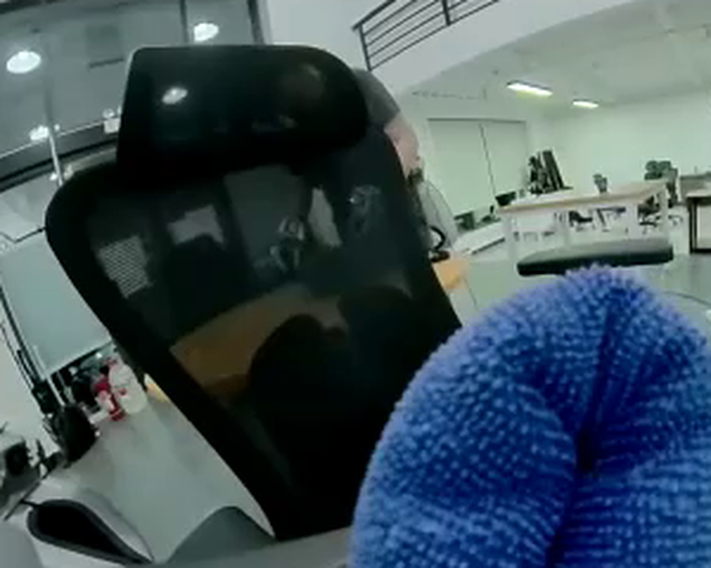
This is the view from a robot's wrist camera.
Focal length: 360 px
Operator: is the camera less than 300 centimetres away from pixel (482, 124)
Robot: nope
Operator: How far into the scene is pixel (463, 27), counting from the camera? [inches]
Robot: 140.5 inches
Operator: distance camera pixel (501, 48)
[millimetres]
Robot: 3329 millimetres
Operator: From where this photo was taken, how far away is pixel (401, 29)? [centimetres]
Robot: 434.8 centimetres
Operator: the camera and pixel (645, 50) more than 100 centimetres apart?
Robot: yep
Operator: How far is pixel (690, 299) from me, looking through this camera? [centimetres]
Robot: 154.2 centimetres
